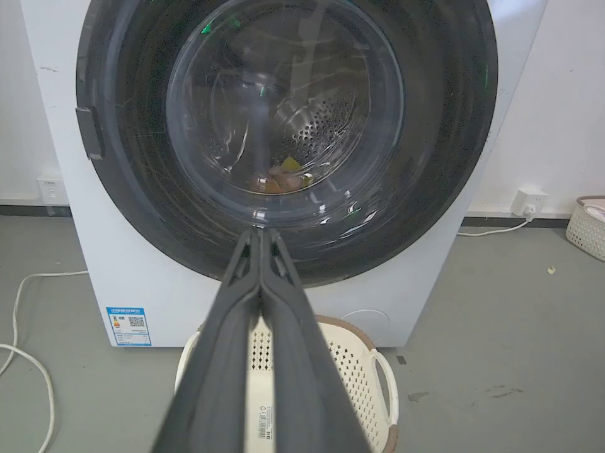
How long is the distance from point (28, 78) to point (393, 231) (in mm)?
1055

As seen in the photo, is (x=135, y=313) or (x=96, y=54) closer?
(x=96, y=54)

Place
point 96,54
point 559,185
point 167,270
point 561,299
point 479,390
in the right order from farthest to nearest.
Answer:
point 559,185
point 561,299
point 479,390
point 167,270
point 96,54

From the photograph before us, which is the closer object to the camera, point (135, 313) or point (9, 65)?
point (135, 313)

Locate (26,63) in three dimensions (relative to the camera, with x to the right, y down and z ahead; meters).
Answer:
(-0.770, -0.460, 0.737)

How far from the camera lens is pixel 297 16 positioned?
353 millimetres

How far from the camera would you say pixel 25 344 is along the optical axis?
1.908ft

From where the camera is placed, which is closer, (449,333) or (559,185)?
(449,333)

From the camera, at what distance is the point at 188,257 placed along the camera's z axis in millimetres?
443

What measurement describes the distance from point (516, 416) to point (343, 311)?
15.25 inches

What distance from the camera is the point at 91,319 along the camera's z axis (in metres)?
0.658

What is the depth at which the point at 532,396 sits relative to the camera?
26.12 inches

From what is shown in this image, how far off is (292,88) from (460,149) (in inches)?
9.11

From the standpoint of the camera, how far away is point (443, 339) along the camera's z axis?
2.510ft

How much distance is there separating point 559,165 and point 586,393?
796 millimetres

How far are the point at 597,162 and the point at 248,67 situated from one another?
4.464 feet

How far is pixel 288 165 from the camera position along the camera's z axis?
47.3 centimetres

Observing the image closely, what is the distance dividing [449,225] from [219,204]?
1.211 feet

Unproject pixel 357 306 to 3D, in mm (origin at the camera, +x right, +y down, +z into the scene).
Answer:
(100, 151, 599)

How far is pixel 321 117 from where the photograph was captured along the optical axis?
44.1 cm

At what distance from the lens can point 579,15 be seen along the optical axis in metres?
0.885

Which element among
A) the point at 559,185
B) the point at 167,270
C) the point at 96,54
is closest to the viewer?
the point at 96,54

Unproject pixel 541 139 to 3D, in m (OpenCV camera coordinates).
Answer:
(0.794, -0.289, 1.086)
